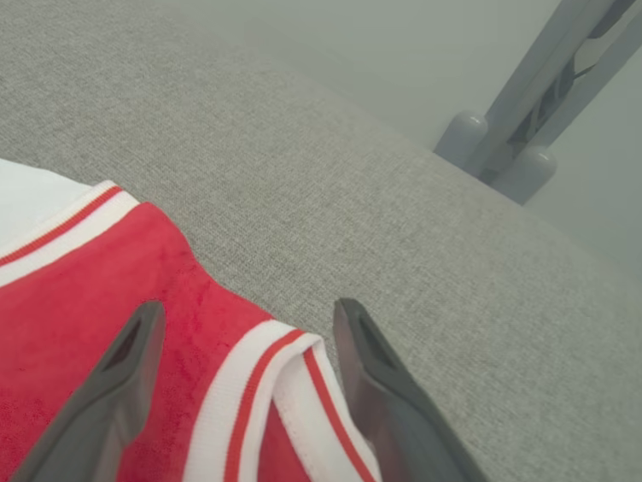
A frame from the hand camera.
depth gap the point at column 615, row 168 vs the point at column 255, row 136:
18.3 centimetres.
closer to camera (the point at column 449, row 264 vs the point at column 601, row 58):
The point at column 449, row 264.
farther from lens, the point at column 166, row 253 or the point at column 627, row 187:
The point at column 627, row 187.
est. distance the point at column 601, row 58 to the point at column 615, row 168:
9.7 centimetres.
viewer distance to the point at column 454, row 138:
47.5 centimetres.
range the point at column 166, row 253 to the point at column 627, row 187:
41.8 centimetres.
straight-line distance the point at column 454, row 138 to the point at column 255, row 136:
30.8 centimetres.
